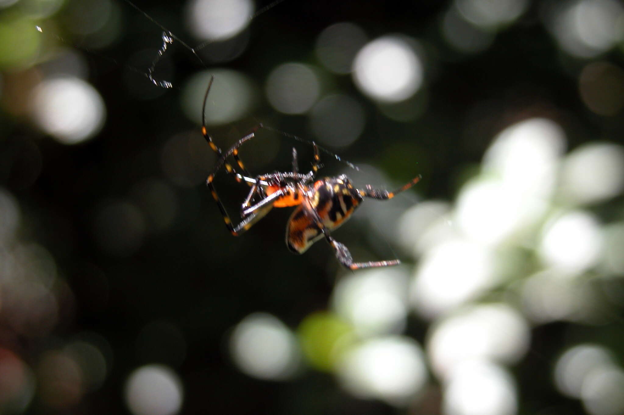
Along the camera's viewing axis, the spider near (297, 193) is 8 cm out.
